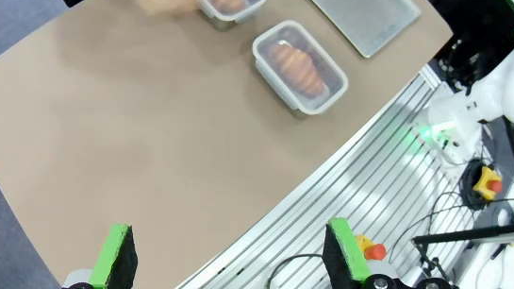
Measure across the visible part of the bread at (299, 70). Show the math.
Actual size ≈ 13.8 cm
Opposite edges: (277, 43), (319, 93)
Apparent size = √((319 - 277)² + (93 - 43)²) = 65 px
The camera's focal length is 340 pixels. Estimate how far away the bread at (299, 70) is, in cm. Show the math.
Depth = focal length × actual size / apparent size = 340 × 13.8 / 65 = 72.2 cm
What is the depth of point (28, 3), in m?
1.596
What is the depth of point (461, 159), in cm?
86.4
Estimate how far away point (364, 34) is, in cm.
78.3
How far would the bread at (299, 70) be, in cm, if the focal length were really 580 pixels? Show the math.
Depth = focal length × actual size / apparent size = 580 × 13.8 / 65 = 123.1 cm
